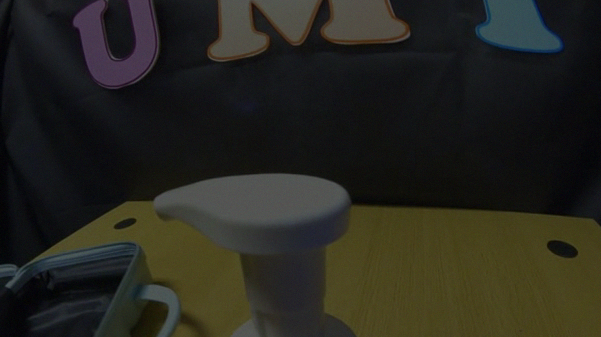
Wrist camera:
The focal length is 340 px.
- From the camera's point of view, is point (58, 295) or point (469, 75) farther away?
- point (469, 75)
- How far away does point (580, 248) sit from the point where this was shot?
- 0.392 metres
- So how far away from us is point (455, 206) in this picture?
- 0.613 metres
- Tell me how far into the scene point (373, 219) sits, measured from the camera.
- 0.570 metres
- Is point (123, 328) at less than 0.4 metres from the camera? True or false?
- true
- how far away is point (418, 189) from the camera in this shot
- 0.624 metres
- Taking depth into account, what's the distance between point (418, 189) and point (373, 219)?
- 0.130 metres
